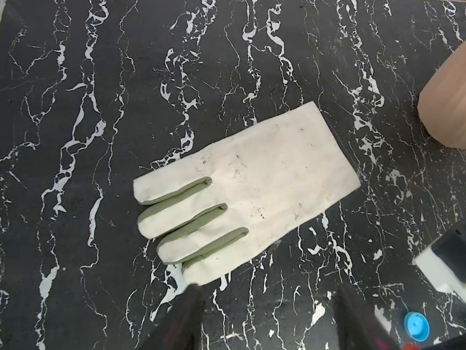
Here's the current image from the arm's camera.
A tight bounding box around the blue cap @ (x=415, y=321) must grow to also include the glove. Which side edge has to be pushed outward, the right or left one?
left

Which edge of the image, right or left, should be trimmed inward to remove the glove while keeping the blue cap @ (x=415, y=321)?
left

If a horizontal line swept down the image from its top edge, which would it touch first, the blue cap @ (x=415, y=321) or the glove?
the glove

